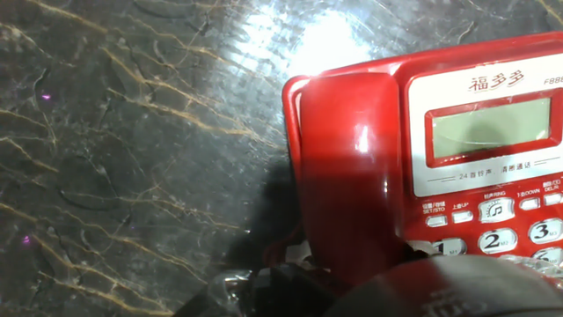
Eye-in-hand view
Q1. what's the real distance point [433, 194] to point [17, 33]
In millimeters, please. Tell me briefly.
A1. ~299 mm

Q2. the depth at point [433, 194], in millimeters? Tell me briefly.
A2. 225 mm, roughly.

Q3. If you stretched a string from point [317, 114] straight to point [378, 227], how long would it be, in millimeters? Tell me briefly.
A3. 59 mm

